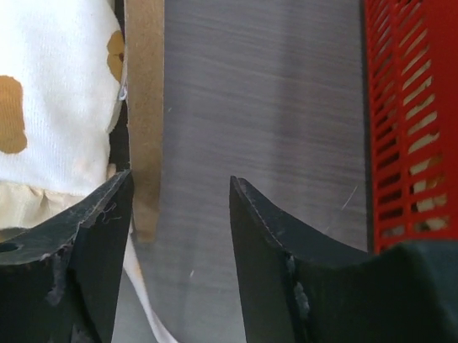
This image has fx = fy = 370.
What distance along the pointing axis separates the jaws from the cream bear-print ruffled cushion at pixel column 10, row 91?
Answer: roughly 0.075 metres
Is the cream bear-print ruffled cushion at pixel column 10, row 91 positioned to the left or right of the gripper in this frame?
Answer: left
